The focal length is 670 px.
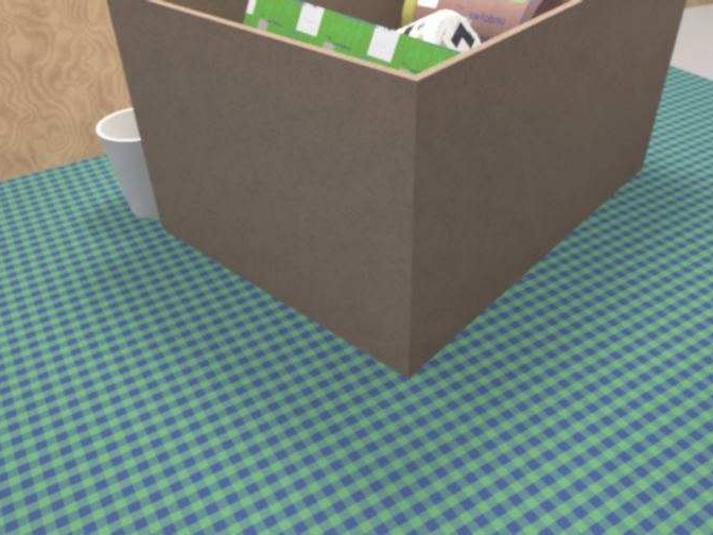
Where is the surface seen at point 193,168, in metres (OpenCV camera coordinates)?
(-0.132, -0.081, 0.541)

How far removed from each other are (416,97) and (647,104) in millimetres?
387

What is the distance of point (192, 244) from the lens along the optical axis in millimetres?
609

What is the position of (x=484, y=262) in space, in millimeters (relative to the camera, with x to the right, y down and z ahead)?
(95, -4, 493)

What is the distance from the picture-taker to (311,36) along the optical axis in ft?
1.666

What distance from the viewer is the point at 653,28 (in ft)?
1.857

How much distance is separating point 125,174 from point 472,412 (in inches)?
15.19

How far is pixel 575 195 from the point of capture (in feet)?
1.917

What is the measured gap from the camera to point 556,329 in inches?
20.11

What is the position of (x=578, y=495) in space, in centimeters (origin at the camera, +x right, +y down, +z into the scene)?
(13.2, 13.6, 39.6)

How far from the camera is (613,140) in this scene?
0.603 meters

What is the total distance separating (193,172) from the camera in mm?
544

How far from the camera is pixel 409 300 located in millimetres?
431

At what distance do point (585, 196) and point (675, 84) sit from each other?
0.396 meters

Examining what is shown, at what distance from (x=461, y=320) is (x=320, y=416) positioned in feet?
0.430

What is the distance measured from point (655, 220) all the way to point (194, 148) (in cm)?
42.5

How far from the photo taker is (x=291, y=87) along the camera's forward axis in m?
0.411
